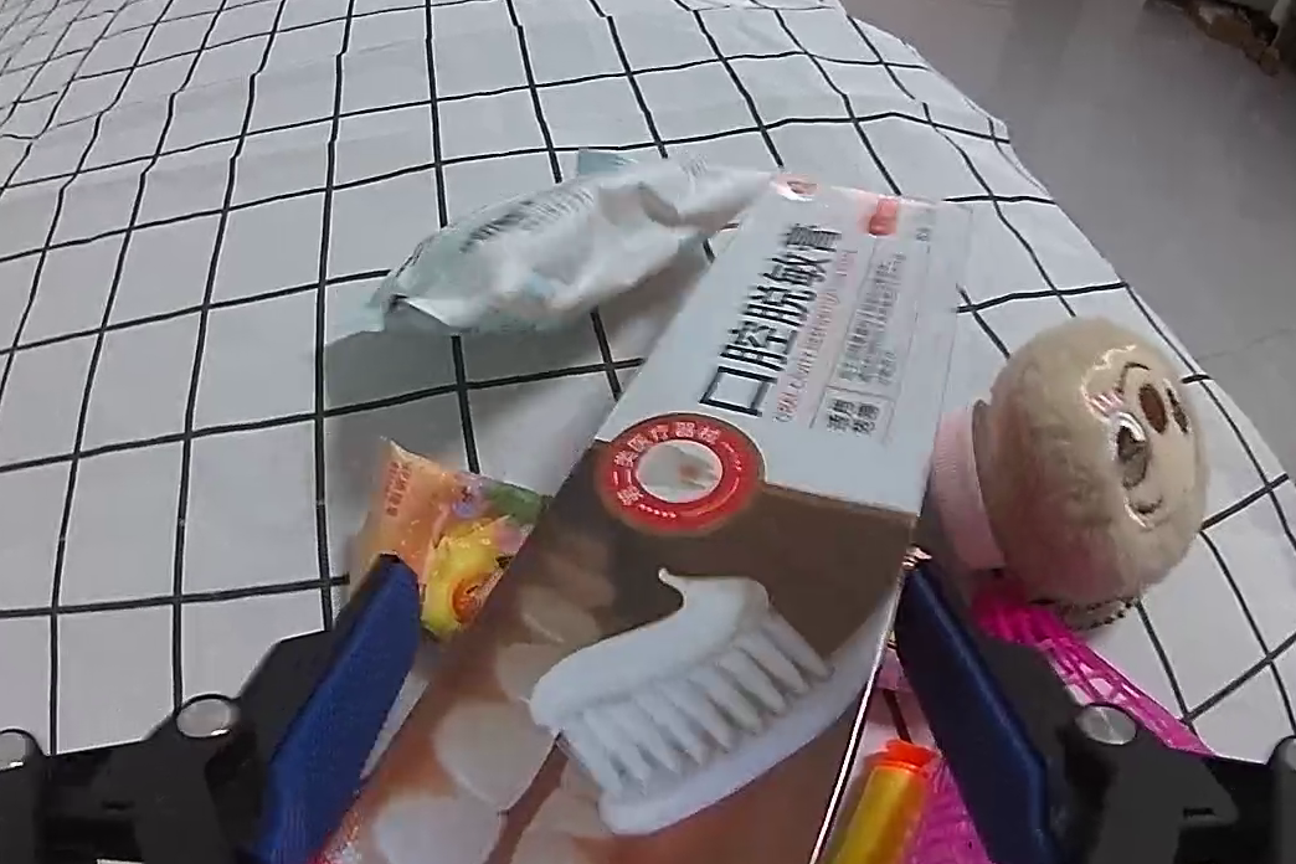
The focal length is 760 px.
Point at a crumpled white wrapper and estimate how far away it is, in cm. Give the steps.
Location: (560, 260)
Endpoints: (537, 191), (595, 309)
Apparent size = √((595 - 537)² + (309 - 191)²) = 131 px
Physical size ≈ 3.3 cm
Distance = focal length × physical size / apparent size = 760 × 3.3 / 131 = 19.1 cm
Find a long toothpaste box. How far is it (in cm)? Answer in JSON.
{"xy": [659, 657], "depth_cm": 8.8}
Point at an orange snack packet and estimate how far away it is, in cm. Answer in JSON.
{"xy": [448, 533], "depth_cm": 14.8}
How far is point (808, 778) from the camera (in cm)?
7.6
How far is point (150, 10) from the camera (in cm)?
32.4
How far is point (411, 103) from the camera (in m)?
0.27
